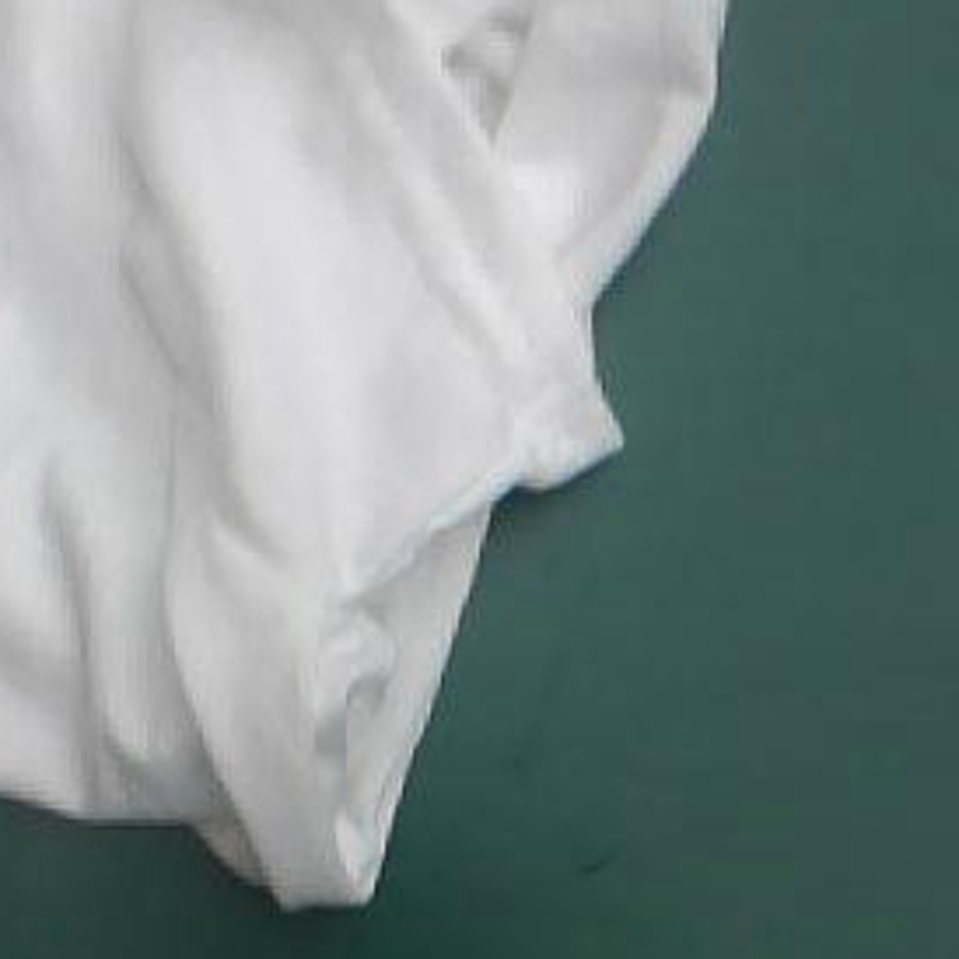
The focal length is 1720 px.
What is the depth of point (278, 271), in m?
0.29
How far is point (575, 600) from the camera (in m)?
0.31
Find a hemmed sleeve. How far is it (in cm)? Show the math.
Location: (365, 292)
Endpoints: (354, 902), (417, 12)
Apparent size = sqrt((417 - 354)^2 + (902 - 12)^2) = 892 px
Real size ≈ 15.0 cm
Depth = focal length * real size / apparent size = 1720 * 15.0 / 892 = 28.9 cm
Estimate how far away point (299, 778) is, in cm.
27.0
